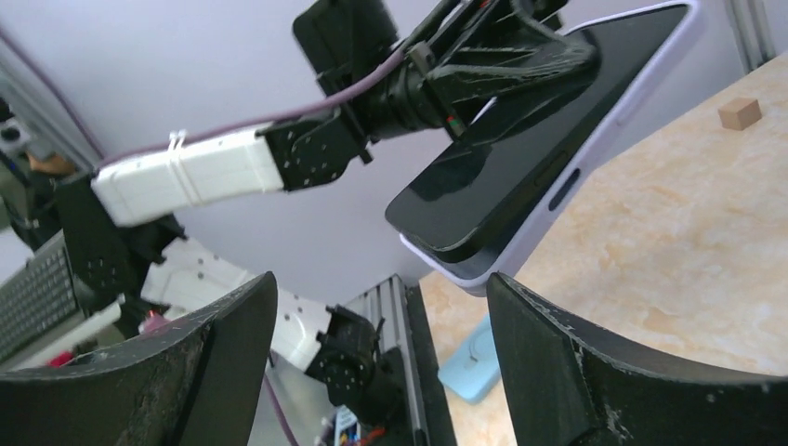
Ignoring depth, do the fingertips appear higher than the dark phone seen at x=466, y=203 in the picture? no
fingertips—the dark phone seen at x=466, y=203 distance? approx. 45 mm
